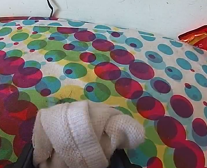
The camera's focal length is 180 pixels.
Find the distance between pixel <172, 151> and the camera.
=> It's roughly 134 mm from the lens.
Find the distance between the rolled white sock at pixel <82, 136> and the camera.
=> It's roughly 86 mm from the lens.
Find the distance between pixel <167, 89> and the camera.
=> It's roughly 184 mm from the lens.
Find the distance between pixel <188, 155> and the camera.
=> It's roughly 133 mm from the lens.
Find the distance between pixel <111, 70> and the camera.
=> It's roughly 191 mm from the lens.
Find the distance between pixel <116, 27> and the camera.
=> It's roughly 256 mm from the lens.
